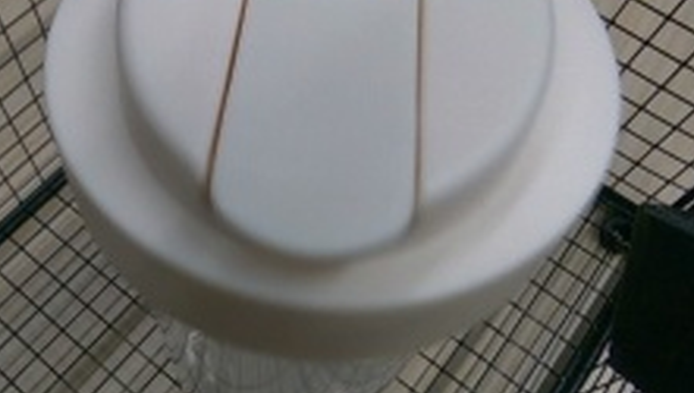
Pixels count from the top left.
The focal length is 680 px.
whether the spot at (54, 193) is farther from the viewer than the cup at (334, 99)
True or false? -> True.
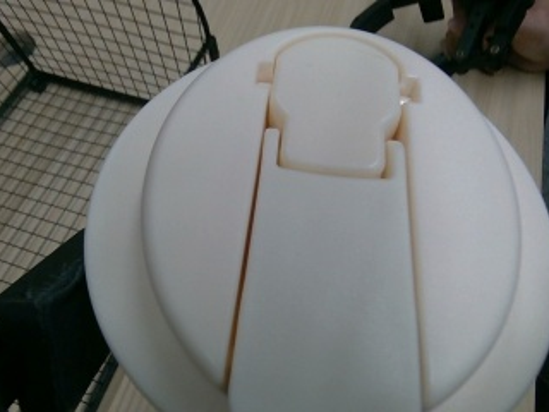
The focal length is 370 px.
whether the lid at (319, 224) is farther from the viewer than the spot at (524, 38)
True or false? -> False.
